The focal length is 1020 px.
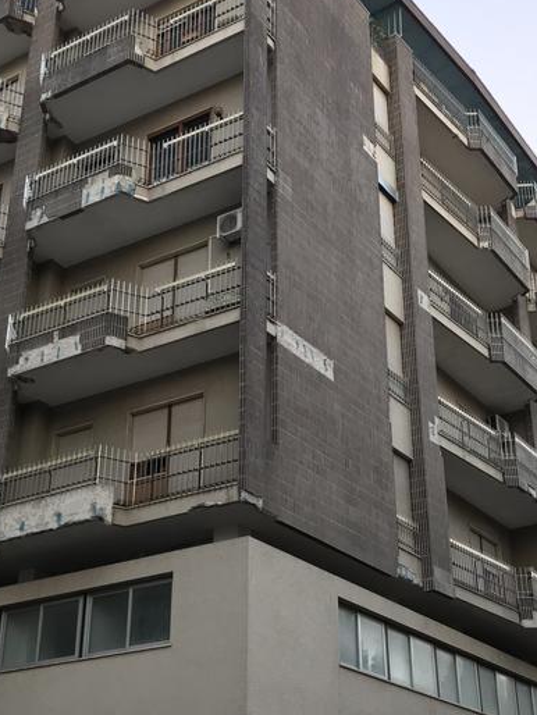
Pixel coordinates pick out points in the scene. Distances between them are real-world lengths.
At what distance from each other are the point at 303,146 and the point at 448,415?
7459 millimetres

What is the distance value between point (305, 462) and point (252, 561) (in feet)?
9.35

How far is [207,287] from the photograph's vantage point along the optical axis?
20292 mm

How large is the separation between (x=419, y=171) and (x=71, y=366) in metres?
11.2

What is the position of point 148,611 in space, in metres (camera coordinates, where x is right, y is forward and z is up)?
(-2.10, 17.54, -4.43)

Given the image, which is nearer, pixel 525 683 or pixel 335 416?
pixel 335 416

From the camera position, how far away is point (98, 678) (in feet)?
56.8

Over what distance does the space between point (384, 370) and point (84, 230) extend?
7.32 meters

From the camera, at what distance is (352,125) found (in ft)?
81.6

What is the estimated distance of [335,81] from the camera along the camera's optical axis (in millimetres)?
24760

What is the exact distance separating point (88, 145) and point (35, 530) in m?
10.5

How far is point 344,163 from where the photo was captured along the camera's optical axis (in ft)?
78.4

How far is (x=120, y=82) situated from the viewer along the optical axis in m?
23.5

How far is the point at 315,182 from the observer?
22.4 meters

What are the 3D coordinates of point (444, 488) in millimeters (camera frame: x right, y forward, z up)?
(4081, 23450, -3049)

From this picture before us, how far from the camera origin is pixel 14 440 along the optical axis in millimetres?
21597

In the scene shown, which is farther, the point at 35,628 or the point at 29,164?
the point at 29,164

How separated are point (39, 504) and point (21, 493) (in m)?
1.84

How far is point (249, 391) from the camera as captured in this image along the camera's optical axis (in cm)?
1813

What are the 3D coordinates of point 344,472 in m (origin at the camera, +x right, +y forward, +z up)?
(1.49, 19.90, -2.26)

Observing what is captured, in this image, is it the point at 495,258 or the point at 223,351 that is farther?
the point at 495,258

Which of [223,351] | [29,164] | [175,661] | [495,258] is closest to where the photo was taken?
[175,661]

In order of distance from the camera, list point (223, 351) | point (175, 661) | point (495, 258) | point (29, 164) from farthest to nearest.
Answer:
point (495, 258) > point (29, 164) > point (223, 351) > point (175, 661)
